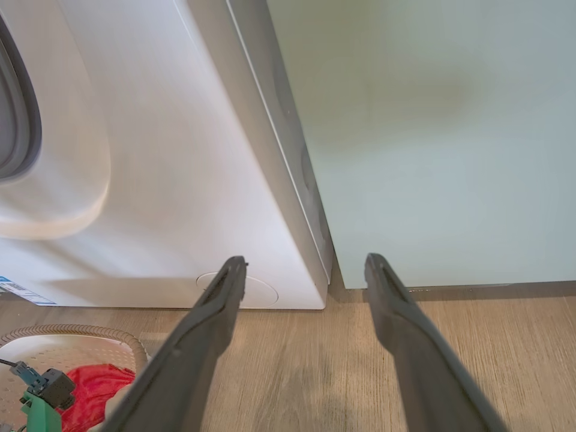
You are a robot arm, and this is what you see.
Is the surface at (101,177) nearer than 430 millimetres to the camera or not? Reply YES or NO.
YES
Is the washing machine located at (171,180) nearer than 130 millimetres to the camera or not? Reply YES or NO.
NO
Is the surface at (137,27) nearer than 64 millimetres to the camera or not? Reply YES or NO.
NO
